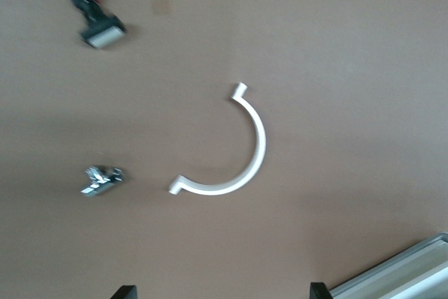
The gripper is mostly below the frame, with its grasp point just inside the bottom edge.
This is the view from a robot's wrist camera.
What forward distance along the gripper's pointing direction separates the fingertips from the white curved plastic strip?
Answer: 0.29m.
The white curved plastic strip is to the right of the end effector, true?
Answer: No.
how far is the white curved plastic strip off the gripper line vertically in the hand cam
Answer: Up: 0.03m.
